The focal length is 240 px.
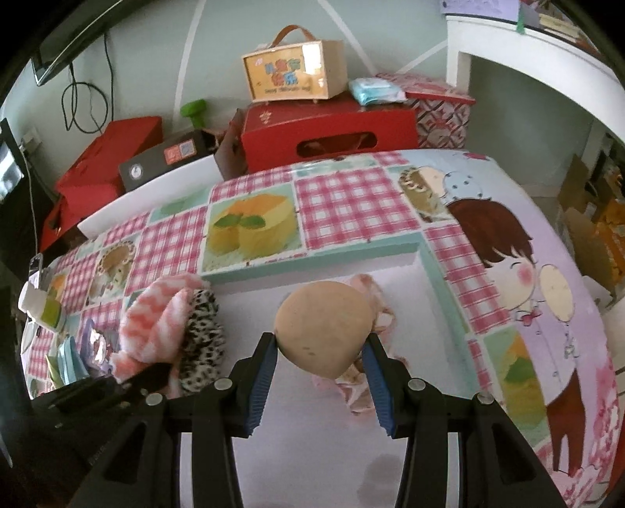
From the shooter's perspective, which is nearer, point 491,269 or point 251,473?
point 251,473

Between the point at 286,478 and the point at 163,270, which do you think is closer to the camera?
the point at 286,478

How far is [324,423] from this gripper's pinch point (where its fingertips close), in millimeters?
68

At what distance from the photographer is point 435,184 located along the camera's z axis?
0.271 m

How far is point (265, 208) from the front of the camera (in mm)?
279

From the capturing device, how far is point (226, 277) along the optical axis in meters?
0.201

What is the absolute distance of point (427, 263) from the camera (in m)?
0.184

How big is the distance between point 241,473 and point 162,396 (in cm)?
11.9

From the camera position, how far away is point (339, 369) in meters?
0.115

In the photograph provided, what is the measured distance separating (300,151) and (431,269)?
32.0 centimetres

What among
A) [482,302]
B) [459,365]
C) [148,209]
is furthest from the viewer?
[148,209]

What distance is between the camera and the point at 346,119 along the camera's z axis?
0.360 metres

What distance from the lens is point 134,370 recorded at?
12.8 centimetres

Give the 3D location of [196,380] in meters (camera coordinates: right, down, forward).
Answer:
(-0.086, 0.074, 0.145)

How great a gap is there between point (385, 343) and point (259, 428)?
0.364 ft

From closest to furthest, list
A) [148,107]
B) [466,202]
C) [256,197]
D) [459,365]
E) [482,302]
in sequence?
[459,365], [482,302], [466,202], [256,197], [148,107]

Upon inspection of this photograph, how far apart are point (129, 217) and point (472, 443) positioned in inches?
21.99

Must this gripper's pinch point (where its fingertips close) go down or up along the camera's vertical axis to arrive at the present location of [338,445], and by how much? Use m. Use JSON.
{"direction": "down", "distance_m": 0.080}

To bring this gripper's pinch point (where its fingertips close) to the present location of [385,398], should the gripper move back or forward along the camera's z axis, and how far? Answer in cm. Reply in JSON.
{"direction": "back", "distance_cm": 5.5}

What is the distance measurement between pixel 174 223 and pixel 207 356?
0.747 ft

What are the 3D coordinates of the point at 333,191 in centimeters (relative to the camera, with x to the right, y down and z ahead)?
(2.0, -10.3, 28.0)

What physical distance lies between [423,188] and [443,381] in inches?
8.90

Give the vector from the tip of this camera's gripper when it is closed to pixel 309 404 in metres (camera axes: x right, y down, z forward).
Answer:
(-0.006, 0.055, 0.025)

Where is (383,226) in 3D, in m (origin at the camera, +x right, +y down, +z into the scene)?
(0.070, -0.051, 0.240)

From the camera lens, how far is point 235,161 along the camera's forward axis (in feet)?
1.366

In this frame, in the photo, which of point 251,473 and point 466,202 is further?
point 466,202

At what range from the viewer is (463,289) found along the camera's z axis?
189 mm
